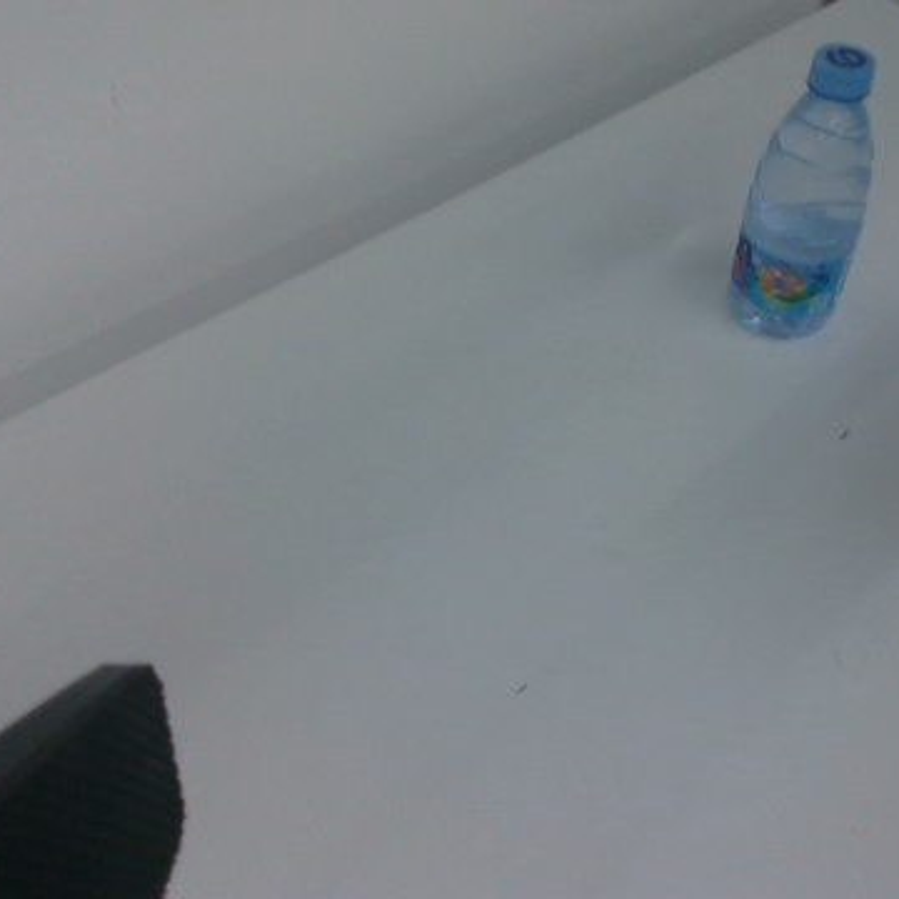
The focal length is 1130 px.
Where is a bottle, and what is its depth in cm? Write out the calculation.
Position in the image: (797, 196)
Edges: (769, 334), (852, 46)
Apparent size = sqrt((852 - 769)^2 + (334 - 46)^2) = 300 px
Actual size: about 16.8 cm
Depth = focal length * actual size / apparent size = 1130 * 16.8 / 300 = 63.3 cm
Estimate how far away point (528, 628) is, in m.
0.53
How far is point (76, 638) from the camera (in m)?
0.52
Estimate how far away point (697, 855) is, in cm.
45.9
